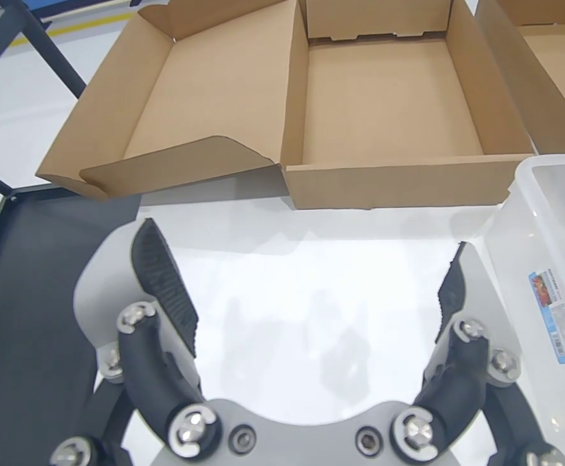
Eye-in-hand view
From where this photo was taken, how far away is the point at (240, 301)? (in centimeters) roughly 28.0 centimeters
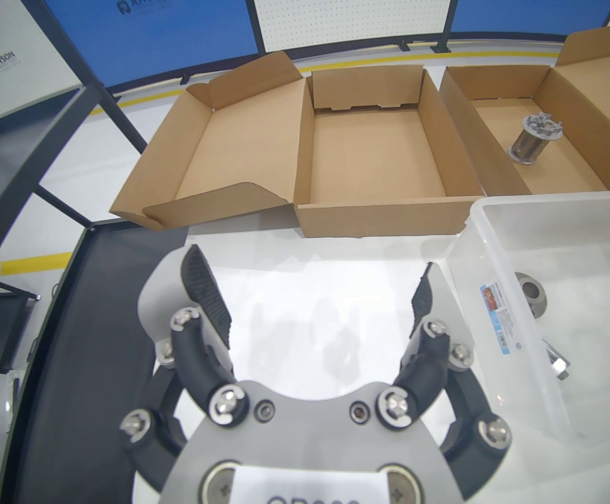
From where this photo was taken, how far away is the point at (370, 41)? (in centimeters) roughly 159.0 centimeters
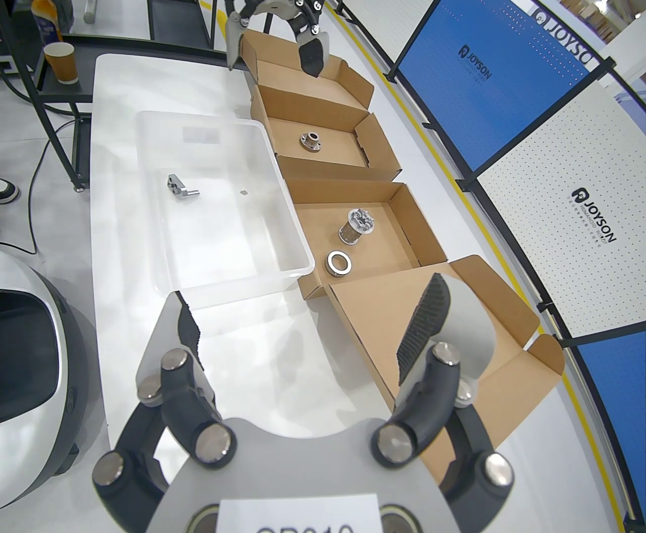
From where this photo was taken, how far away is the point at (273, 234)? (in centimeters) roughly 43.4 centimeters
